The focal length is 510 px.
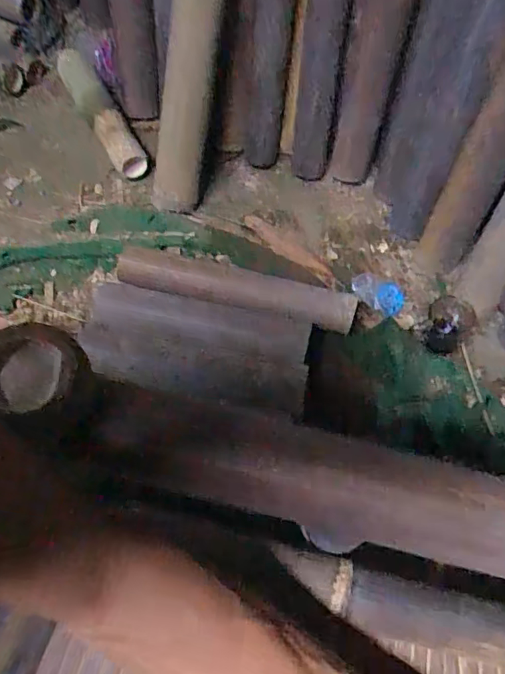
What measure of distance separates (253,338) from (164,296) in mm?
165

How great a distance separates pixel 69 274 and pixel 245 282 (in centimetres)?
30.4

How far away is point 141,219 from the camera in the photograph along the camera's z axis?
928 mm

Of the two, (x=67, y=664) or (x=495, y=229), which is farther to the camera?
(x=495, y=229)

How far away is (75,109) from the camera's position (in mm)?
1051

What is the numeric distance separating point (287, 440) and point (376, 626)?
182mm

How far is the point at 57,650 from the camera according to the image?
36.3 centimetres

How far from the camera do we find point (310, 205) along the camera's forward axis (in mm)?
1011

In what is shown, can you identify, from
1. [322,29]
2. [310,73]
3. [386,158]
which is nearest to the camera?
[322,29]

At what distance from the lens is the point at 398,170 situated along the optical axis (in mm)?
995

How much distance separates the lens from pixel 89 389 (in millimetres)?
329

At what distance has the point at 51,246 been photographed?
0.905 m

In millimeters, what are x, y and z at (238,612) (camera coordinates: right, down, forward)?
(-8, 162, 303)

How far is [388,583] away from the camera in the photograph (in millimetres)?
403

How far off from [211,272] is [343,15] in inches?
15.98

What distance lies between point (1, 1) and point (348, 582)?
1.292m

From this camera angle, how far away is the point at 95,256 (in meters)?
0.891

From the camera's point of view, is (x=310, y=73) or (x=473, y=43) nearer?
(x=473, y=43)

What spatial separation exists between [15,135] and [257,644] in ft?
3.416

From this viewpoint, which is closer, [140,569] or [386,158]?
[140,569]

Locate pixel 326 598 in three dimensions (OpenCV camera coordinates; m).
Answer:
(0.057, 0.199, 0.390)

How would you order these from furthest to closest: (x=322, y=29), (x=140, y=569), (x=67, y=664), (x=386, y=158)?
(x=386, y=158)
(x=322, y=29)
(x=67, y=664)
(x=140, y=569)

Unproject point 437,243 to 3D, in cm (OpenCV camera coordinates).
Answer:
(35.7, -18.1, 99.0)
